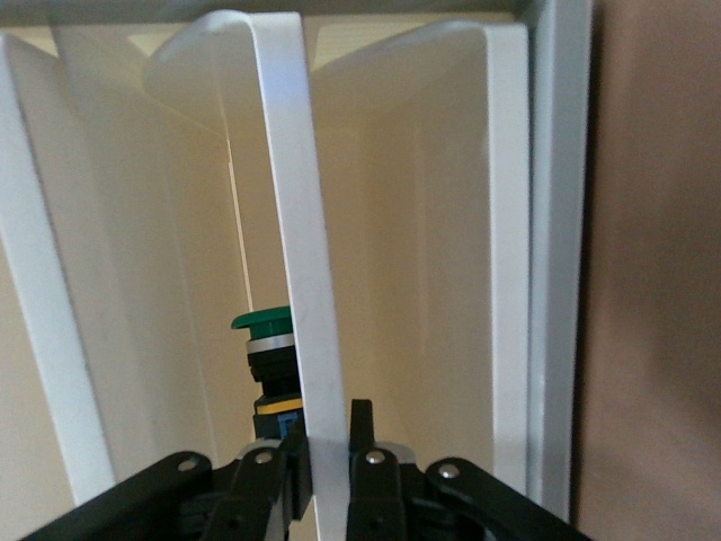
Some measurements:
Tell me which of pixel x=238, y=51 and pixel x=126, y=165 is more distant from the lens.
Pixel x=126, y=165
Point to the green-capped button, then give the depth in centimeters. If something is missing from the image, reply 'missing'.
x=266, y=322, 18.3 centimeters
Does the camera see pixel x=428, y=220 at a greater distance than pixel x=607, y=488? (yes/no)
Yes
